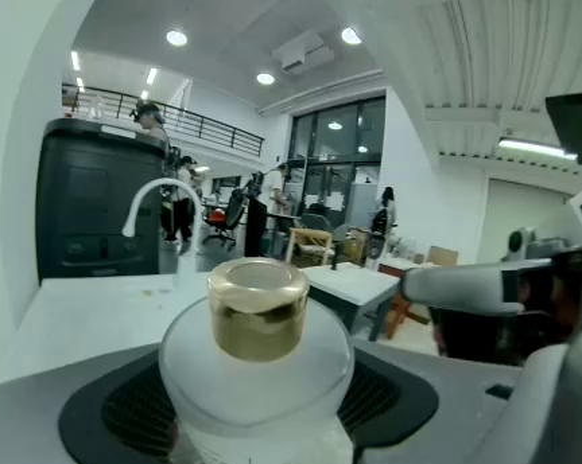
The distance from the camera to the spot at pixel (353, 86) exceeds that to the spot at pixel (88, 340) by 16 feet.
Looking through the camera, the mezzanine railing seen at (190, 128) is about 18 feet away.
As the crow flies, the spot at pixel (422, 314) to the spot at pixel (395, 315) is 3 feet.
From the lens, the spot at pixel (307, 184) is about 22 feet away.
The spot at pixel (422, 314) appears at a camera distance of 8 feet.
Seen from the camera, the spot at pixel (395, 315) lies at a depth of 7 feet.
